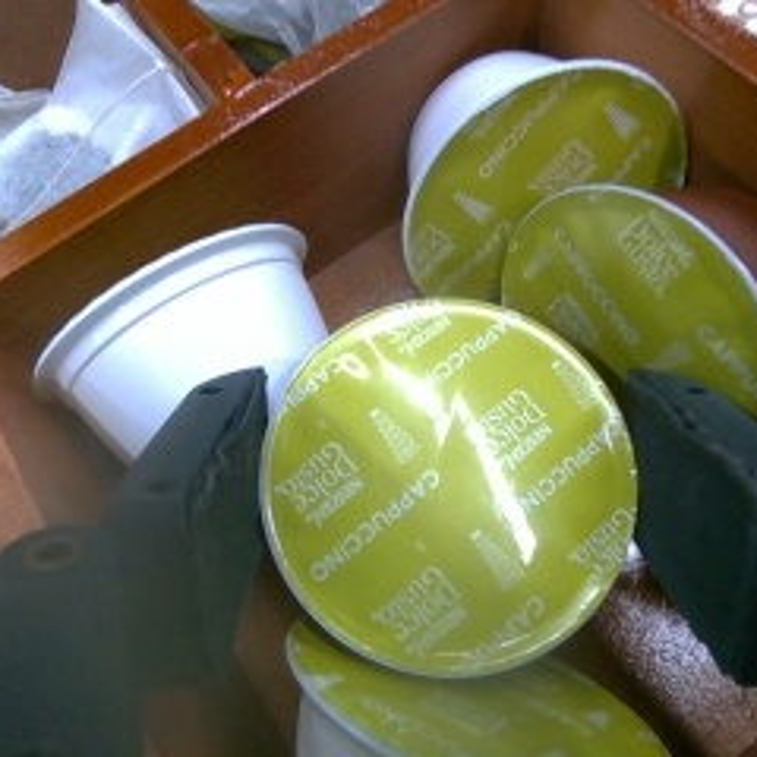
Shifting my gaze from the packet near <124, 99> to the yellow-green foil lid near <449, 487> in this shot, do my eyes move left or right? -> right
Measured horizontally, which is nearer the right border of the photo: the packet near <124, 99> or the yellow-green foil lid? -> the yellow-green foil lid
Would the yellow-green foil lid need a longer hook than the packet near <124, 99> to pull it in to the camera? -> no
